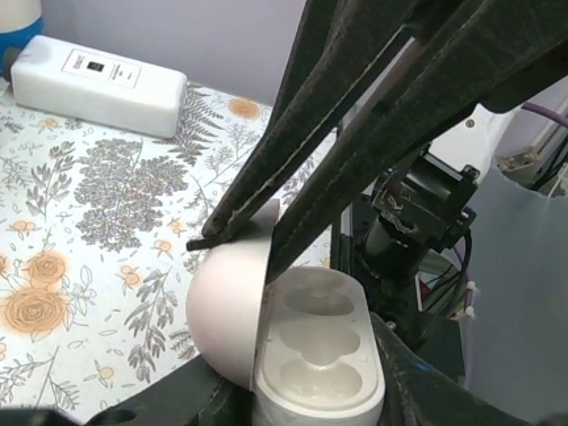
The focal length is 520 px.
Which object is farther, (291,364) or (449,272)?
(449,272)

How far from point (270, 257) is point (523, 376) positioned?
47.8 cm

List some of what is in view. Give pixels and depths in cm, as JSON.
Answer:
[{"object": "charging case", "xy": [316, 379], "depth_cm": 8.9}, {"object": "white box", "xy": [99, 76], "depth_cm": 55.8}]

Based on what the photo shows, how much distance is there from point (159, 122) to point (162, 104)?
0.020 metres

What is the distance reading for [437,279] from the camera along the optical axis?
1.771ft

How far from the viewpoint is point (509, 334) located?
0.520 meters

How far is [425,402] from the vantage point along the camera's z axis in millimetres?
78

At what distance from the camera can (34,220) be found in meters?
0.462

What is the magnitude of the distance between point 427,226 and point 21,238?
0.341m

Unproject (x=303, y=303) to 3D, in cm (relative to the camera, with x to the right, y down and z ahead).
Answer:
(0.4, 2.0, 11.1)

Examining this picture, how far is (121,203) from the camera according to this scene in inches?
19.81

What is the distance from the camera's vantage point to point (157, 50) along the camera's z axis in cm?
70.2

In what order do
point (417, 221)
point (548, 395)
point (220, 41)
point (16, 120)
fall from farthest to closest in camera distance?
point (220, 41), point (16, 120), point (548, 395), point (417, 221)

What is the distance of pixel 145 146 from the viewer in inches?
22.44

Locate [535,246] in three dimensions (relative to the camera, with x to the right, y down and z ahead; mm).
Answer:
(324, 42, 640)

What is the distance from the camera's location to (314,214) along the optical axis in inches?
3.70

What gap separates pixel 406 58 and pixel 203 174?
1.609 feet

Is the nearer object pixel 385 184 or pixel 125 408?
pixel 125 408
